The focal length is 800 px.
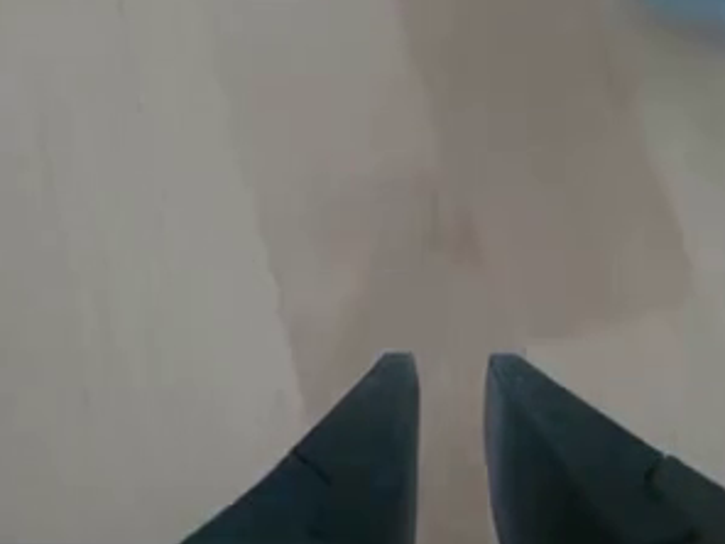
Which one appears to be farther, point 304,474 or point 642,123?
point 642,123

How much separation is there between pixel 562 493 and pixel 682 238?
0.129 metres

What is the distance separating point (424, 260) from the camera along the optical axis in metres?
0.184

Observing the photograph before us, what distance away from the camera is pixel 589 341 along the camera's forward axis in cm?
17.9

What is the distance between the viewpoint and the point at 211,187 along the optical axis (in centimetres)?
18.8

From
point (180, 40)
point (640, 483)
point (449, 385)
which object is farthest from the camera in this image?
point (180, 40)

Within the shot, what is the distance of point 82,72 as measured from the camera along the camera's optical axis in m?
0.196

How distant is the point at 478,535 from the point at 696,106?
11.6 cm

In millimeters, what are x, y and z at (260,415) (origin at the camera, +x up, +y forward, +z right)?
(-31, 173, -22)

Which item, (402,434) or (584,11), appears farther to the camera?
(584,11)

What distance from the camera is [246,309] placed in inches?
7.08

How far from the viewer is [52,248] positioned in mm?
183

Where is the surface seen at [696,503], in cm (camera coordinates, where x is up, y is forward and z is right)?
(-1.9, 6.5, 2.8)

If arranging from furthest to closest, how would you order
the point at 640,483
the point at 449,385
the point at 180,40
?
the point at 180,40 → the point at 449,385 → the point at 640,483

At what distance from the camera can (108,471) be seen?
0.169 metres

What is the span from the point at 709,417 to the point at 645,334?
0.074ft

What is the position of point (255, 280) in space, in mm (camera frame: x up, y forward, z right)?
(-2, 182, -24)

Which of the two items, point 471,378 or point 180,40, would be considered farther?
point 180,40

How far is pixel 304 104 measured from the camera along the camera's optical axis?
0.638ft

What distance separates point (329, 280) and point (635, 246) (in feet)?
0.236

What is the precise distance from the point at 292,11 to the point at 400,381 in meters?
0.136

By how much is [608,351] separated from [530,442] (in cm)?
10.4

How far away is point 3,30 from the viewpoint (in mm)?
199
